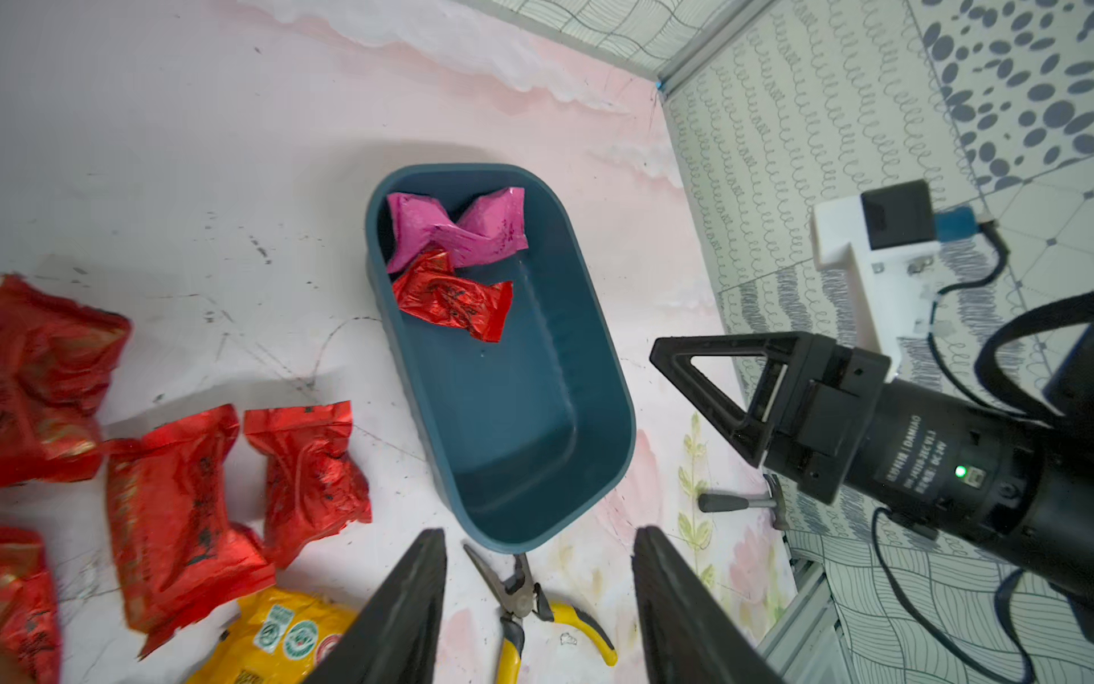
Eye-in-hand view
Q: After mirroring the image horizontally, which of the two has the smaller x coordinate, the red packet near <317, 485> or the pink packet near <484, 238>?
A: the pink packet
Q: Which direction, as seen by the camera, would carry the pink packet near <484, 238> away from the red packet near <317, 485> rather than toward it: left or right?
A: right
